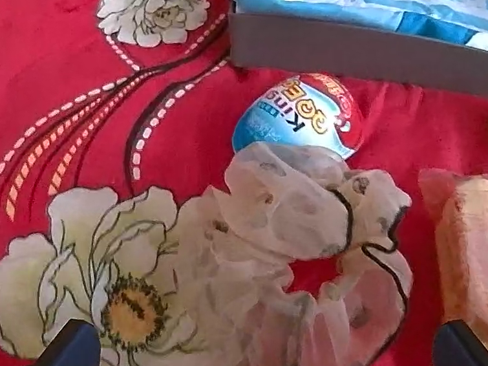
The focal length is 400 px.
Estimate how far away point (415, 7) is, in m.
0.293
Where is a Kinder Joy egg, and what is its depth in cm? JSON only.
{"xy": [309, 109], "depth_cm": 17.5}
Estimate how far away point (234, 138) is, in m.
0.188
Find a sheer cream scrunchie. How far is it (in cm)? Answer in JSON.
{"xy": [295, 203], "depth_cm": 13.5}
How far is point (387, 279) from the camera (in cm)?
13.6
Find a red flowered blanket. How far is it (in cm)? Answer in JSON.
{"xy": [11, 191], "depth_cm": 15.6}
